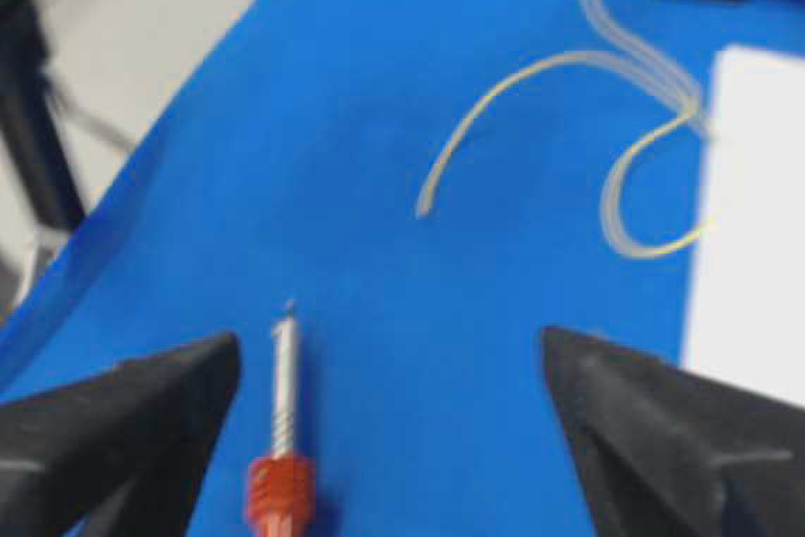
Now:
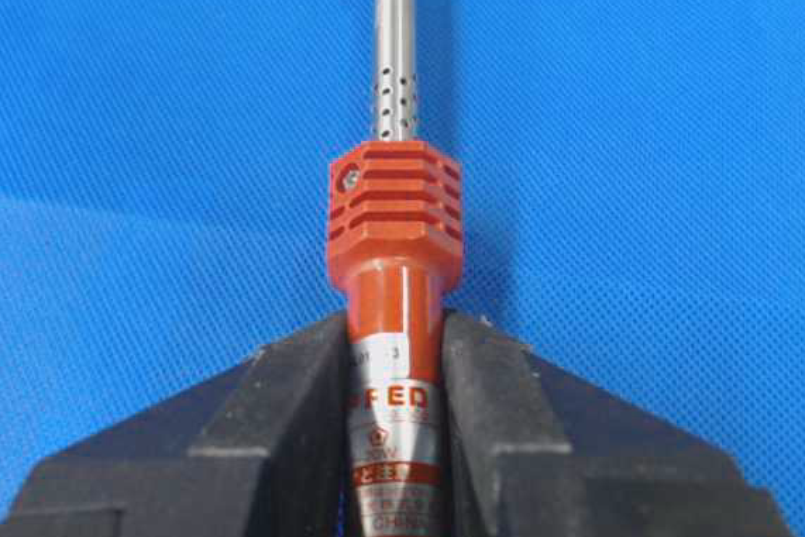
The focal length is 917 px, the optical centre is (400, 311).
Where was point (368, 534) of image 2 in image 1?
out of view
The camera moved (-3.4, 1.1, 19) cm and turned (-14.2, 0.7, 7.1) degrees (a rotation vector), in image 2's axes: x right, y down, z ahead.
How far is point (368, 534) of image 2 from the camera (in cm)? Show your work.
In image 1: out of view, so can't triangulate
Depth ≈ 13.7 cm
